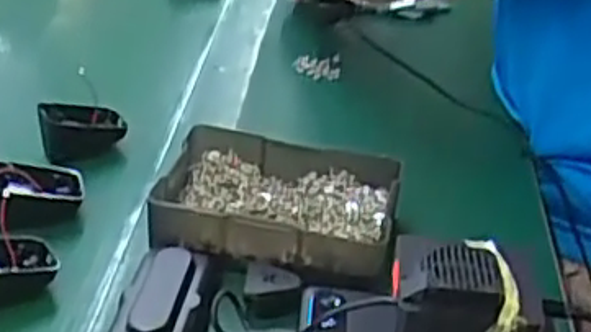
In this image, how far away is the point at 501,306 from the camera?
0.47 m

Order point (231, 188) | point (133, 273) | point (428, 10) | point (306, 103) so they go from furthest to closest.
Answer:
point (428, 10) → point (306, 103) → point (231, 188) → point (133, 273)

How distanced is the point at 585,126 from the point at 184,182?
32.9 cm

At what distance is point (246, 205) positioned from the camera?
0.66 metres

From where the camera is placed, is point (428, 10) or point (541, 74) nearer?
point (541, 74)

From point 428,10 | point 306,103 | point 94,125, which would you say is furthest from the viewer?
point 428,10

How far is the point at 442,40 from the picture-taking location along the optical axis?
107.2 cm

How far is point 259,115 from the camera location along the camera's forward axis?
845 mm

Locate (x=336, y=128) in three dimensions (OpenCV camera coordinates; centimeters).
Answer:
(3.8, -3.5, 85.8)

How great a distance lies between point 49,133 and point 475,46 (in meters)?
0.54

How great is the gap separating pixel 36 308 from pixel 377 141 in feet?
1.26

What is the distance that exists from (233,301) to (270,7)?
545 millimetres

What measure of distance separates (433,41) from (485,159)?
0.26 metres

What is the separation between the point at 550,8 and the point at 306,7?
30.8cm

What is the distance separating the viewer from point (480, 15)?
103.8 centimetres

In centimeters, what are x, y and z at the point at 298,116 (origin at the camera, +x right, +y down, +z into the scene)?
(0.3, -4.6, 86.5)

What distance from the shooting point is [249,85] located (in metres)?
0.88

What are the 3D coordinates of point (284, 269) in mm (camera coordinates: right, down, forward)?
(-7, 67, 585)

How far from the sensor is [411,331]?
0.48 metres

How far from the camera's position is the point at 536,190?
825mm

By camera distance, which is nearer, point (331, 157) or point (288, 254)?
point (288, 254)

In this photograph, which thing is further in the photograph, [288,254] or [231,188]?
[231,188]

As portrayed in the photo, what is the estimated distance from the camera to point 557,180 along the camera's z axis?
0.78m
